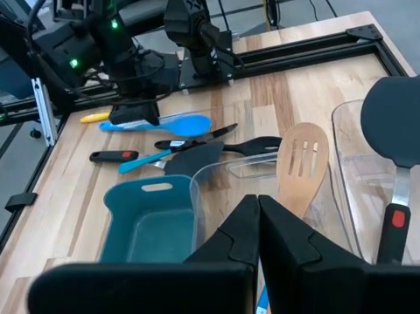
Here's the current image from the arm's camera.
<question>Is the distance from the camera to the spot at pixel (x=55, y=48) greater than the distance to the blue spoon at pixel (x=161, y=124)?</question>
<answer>No.</answer>
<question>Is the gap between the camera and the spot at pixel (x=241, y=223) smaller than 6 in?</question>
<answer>Yes.</answer>
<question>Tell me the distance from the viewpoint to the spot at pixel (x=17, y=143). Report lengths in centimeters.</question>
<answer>It's about 213.8 cm away.</answer>
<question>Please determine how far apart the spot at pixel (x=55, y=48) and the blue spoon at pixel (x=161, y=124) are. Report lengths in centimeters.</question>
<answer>roughly 24.8 cm</answer>
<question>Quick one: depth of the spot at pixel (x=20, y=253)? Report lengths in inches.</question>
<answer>Close to 19.3 in.</answer>
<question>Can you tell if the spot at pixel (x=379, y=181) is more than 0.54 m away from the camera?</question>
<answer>No.</answer>
